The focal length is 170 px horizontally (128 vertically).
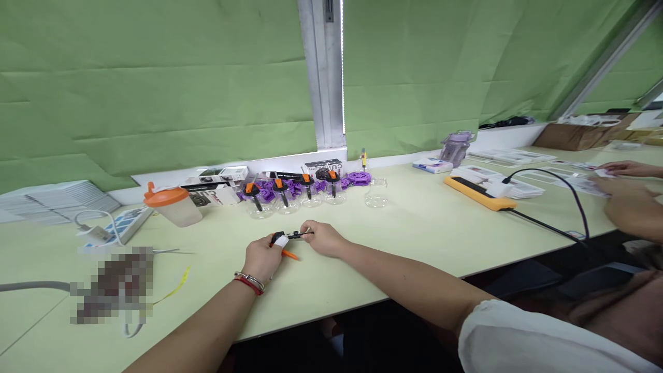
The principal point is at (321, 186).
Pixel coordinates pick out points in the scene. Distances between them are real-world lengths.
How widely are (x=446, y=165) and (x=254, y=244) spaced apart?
0.816 metres

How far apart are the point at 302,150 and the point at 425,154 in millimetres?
627

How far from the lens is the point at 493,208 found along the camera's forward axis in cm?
45.5

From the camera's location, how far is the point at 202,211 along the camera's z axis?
576 millimetres

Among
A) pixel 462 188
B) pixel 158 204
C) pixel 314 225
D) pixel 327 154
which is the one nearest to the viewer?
pixel 314 225

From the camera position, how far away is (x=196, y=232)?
0.459 meters

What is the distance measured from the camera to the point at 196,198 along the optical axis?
546 mm

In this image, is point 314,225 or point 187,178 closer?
point 314,225

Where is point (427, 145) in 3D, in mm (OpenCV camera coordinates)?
(519, -264, 812)

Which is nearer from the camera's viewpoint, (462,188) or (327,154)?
(462,188)

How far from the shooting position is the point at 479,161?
831 mm

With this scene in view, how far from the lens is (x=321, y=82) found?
0.597 m

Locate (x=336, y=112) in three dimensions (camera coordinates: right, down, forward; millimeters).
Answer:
(61, -399, 678)

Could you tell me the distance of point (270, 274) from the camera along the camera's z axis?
0.293 metres

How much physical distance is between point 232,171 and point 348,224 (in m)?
0.458

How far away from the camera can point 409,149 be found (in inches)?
31.67

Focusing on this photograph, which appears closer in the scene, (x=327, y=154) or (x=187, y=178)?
(x=187, y=178)

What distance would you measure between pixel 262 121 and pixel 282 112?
0.076m

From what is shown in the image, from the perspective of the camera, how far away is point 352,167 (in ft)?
2.491

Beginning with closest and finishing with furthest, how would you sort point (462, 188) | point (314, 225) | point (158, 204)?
point (314, 225), point (158, 204), point (462, 188)

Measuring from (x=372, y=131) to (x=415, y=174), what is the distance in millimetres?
310

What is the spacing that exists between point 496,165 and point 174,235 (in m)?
1.286

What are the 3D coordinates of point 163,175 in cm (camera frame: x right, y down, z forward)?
(-57.2, -5.3, 59.7)
